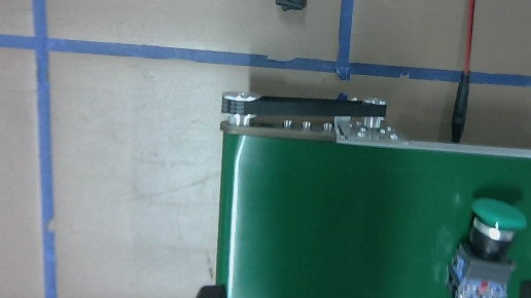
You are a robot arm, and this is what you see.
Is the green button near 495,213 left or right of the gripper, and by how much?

Right by 10.3 cm

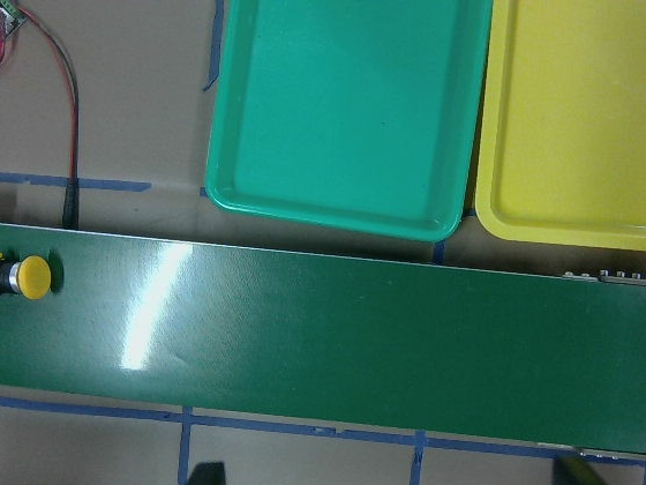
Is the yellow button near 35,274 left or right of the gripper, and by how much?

Left by 29.1 cm

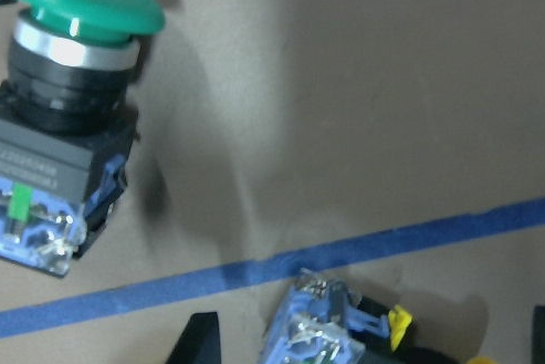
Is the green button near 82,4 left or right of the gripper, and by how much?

Left by 7.1 cm

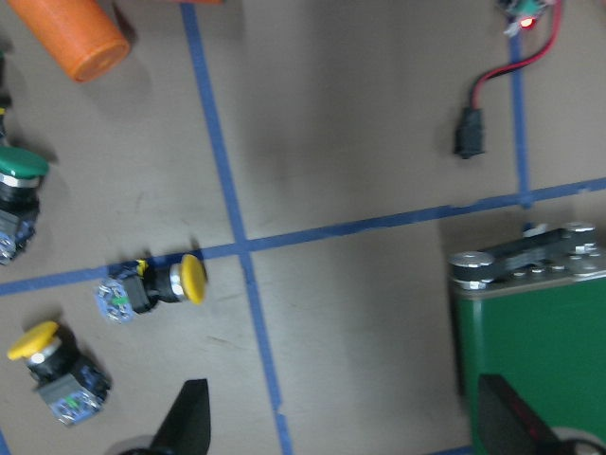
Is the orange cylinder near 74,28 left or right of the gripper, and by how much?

Left by 15.2 cm

